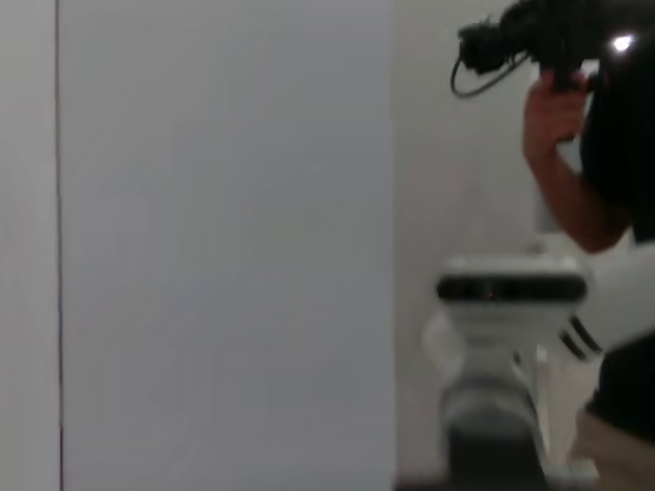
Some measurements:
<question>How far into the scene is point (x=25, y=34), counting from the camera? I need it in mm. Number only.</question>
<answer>761</answer>
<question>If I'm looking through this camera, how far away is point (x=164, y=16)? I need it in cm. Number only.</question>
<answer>81</answer>
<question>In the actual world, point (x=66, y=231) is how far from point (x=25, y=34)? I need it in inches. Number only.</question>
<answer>8</answer>
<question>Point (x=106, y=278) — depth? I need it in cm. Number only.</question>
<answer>82</answer>
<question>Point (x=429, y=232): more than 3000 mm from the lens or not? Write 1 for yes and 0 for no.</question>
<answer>0</answer>
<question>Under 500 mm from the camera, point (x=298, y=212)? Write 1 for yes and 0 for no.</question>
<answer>0</answer>
